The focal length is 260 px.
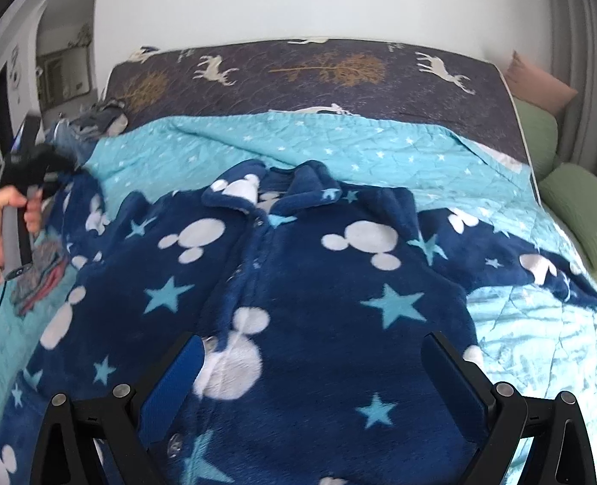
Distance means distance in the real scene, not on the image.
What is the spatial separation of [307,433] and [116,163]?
98.9cm

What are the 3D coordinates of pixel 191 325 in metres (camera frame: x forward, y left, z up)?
(0.196, 0.088, -0.066)

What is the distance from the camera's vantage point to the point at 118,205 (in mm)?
516

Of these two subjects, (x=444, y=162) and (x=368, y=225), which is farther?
(x=444, y=162)

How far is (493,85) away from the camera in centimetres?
72.3

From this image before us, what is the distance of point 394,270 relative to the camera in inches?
9.74

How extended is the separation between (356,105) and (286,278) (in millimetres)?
764

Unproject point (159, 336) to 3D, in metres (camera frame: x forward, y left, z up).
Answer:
(0.186, 0.114, -0.074)

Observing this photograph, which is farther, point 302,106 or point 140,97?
point 140,97

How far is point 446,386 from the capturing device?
0.250ft

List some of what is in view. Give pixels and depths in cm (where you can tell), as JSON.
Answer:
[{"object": "sleeve", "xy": [85, 210]}, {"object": "dark bedspread", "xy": [311, 82], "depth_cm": 84.3}, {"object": "turquoise star quilt", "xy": [354, 146], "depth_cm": 67.5}]

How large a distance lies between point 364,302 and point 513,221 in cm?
44.9

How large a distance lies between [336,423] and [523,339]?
0.21 m

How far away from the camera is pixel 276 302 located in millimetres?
216

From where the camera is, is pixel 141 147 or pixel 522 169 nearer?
pixel 522 169

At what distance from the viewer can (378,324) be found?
195 mm

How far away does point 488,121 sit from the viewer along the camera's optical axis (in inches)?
27.81

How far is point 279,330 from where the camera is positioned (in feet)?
0.63
